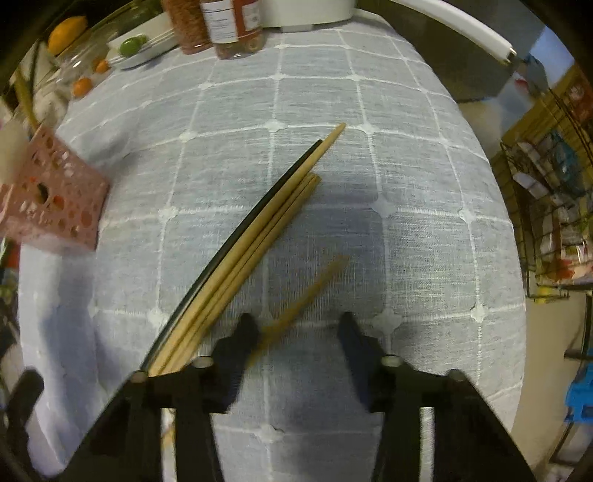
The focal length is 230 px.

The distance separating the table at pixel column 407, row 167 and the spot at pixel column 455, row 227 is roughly 5.5 centimetres.
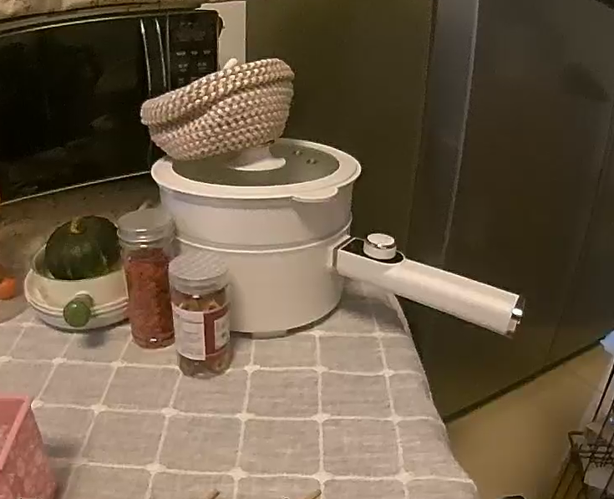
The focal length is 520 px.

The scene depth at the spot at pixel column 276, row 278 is 53.7 centimetres.
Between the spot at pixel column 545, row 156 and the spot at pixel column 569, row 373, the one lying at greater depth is the spot at pixel column 569, row 373.
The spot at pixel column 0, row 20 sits 54.2 centimetres from the camera.
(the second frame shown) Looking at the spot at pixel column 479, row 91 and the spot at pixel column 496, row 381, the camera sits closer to the spot at pixel column 479, row 91.
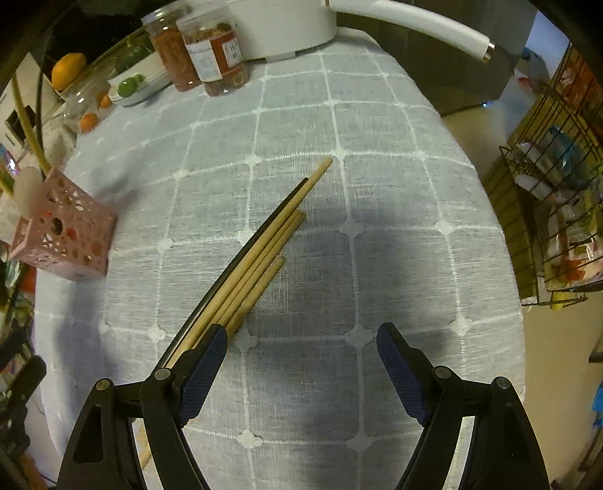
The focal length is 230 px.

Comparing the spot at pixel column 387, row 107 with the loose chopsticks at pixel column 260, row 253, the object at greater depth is the spot at pixel column 387, row 107.
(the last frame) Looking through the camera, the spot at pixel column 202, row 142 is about 19.0 centimetres away.
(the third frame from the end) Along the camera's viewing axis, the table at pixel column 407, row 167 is 14.1 centimetres out.
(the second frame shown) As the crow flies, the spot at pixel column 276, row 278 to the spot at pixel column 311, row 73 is 47.0 centimetres.
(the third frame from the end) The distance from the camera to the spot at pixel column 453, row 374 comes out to 6.3 centimetres.
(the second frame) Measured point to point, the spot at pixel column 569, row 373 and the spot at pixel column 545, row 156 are 60.4 centimetres apart.
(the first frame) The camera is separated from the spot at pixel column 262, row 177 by 14.1 centimetres.
